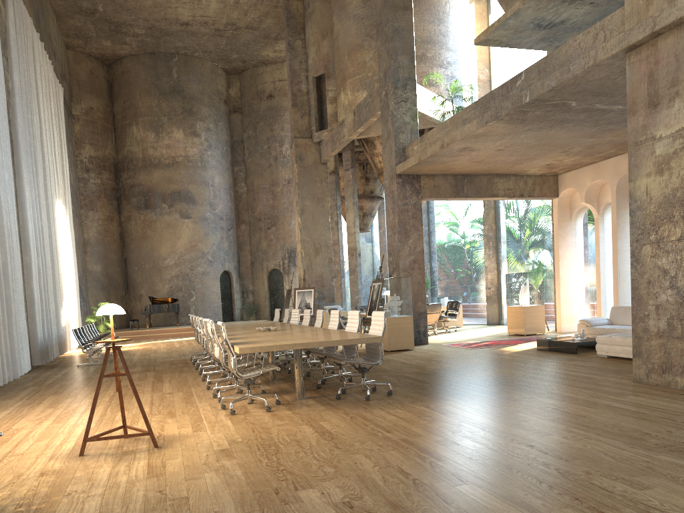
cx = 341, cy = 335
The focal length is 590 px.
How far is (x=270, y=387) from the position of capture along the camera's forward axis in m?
8.33

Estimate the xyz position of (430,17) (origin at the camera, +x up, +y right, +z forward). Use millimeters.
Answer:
(8694, 2413, 16007)

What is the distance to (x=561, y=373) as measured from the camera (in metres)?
8.05

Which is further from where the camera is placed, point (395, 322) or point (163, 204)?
point (163, 204)

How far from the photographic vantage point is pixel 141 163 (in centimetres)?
2444

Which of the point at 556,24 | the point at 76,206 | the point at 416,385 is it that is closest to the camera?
the point at 416,385

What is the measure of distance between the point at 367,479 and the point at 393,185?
1032cm

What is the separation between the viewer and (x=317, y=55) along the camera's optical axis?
18.9 metres

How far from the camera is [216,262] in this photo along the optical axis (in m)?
25.4

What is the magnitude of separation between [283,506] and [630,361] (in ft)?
23.6

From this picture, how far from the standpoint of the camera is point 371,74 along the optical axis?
1633 cm

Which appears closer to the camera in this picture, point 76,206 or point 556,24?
point 556,24

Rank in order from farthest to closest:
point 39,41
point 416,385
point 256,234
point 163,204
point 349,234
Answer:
point 256,234, point 163,204, point 349,234, point 39,41, point 416,385

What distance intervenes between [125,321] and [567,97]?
21.5m

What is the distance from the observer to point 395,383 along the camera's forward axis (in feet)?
26.2

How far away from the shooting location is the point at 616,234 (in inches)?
498

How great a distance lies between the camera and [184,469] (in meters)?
4.42

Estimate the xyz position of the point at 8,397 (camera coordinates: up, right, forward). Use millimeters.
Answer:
(-919, -5010, 8814)

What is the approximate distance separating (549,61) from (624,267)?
599cm

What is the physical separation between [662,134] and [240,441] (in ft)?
18.2

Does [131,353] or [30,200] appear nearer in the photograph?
[30,200]

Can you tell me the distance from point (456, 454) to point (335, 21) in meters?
16.5

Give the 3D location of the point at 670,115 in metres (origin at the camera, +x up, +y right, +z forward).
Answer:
(2.37, 3.53, 6.31)
